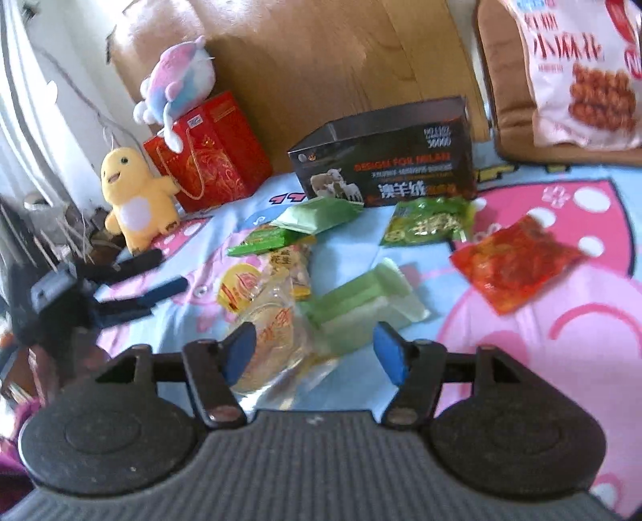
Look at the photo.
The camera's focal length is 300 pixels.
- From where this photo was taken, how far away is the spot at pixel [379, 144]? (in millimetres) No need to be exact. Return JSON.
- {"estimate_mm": 267}
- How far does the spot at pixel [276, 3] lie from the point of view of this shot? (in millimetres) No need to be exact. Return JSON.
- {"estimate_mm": 343}
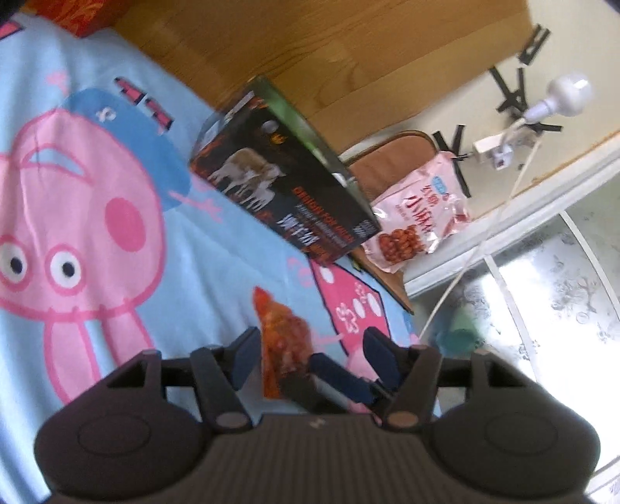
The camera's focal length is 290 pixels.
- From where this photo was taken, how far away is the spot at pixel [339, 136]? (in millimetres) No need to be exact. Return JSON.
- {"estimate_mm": 436}
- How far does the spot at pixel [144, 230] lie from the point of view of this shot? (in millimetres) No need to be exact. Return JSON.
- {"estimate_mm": 148}
